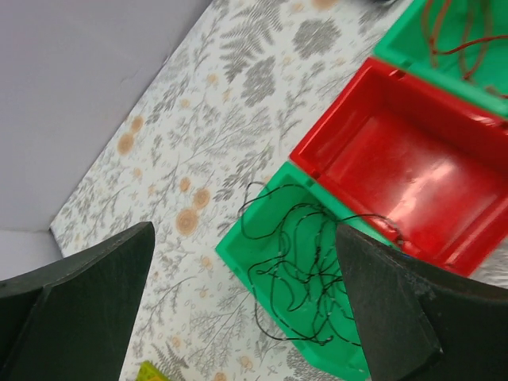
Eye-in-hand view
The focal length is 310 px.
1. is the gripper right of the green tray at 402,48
no
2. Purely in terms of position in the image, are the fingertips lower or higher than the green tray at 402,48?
lower
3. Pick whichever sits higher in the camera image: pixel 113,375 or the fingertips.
the fingertips
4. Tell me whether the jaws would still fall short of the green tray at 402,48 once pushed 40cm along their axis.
no
